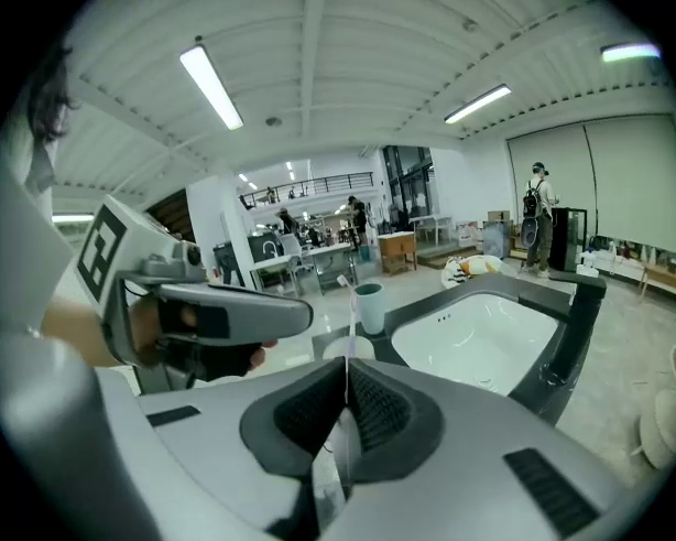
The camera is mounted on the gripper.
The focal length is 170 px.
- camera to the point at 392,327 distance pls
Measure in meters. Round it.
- ~0.44m
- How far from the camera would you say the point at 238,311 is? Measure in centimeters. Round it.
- ~10cm
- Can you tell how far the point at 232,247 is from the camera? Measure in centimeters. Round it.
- ~300cm
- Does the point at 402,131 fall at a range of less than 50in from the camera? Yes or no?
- no
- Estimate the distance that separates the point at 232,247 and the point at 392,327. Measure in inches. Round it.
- ~136in
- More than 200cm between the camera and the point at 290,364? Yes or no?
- no
